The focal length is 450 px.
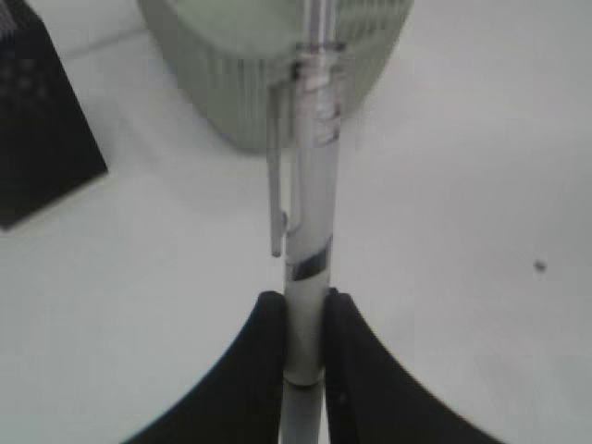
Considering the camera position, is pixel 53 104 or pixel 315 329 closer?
pixel 315 329

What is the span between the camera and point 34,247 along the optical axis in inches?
10.28

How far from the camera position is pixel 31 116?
252 mm

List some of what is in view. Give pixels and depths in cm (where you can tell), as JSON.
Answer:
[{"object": "clear-barrelled pen", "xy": [310, 212]}, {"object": "black pen holder", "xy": [37, 139], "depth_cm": 26.5}, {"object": "sage-green basket", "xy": [251, 83], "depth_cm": 26.6}]

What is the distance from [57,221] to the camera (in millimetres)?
271

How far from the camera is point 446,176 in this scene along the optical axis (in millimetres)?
310

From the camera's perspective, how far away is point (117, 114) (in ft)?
1.027

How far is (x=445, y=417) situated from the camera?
2.66 inches

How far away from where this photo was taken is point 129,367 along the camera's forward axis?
0.233m

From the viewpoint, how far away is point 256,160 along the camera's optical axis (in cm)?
30.4

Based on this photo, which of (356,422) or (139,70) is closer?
(356,422)

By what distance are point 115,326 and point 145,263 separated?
1.49 inches

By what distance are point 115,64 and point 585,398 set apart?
0.365 meters

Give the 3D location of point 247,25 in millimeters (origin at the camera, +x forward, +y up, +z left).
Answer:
(369, 146, 40)

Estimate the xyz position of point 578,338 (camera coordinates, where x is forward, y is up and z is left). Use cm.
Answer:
(26.1, -7.5, -16.0)

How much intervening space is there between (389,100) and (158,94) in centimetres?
16.8

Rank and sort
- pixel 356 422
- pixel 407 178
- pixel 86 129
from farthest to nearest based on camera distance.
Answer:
pixel 407 178, pixel 86 129, pixel 356 422

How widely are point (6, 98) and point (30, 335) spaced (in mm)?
122
